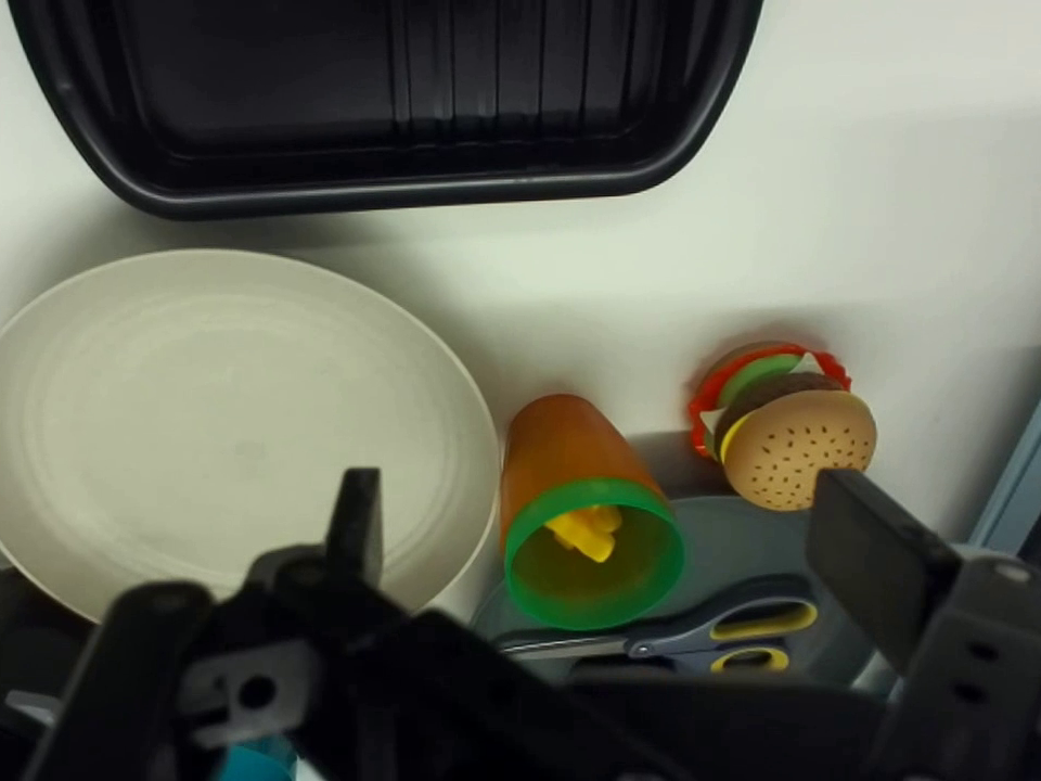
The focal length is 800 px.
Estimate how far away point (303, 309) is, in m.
0.360
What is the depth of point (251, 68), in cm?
30.6
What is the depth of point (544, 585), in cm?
36.8
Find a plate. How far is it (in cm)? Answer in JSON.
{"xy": [219, 412], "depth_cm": 39.2}
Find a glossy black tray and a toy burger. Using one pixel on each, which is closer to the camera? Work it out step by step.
Glossy black tray: pixel (392, 98), depth ≈ 31.4 cm
Toy burger: pixel (788, 433), depth ≈ 35.1 cm
Depths: 31.4 < 35.1
Closer: glossy black tray
